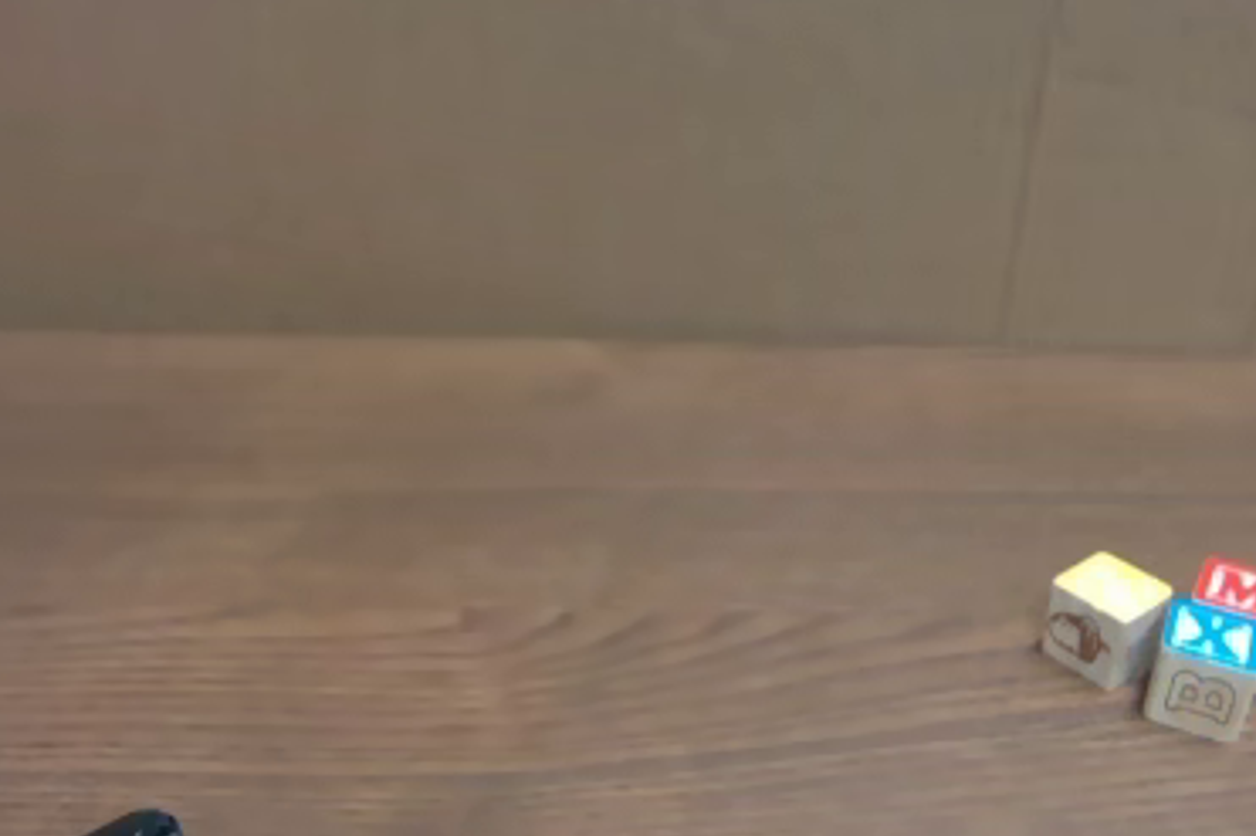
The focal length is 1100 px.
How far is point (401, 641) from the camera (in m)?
0.378
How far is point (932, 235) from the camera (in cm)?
59.9
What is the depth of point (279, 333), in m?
0.630
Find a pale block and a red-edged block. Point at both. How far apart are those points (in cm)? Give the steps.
Pale block: pixel (1108, 597), depth ≈ 36.3 cm
Red-edged block: pixel (1237, 587), depth ≈ 37.1 cm
Offset in the image plane ≈ 4.6 cm
Depth offset = 37.1 - 36.3 = 0.8 cm
Straight-line distance = sqrt(offset in the image plane^2 + depth offset^2) = sqrt(4.6^2 + 0.8^2) = 4.7 cm
